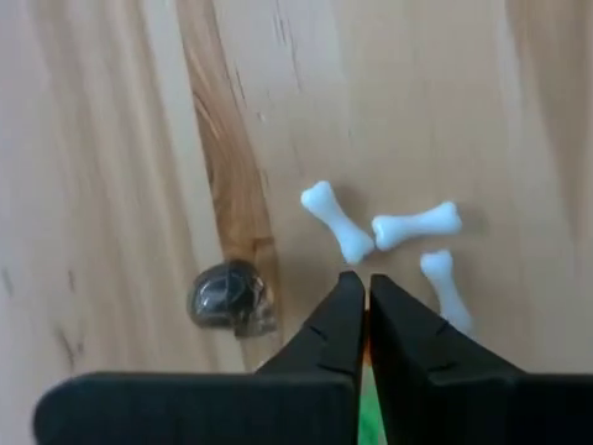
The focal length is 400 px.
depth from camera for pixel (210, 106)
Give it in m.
About 0.118 metres
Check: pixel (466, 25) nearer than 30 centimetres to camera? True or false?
True
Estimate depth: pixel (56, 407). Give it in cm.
About 3.6 centimetres
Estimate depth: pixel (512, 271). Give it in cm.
About 11.7 centimetres
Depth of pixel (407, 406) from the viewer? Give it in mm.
About 66 millimetres
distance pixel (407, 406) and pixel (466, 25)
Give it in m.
About 0.105 metres
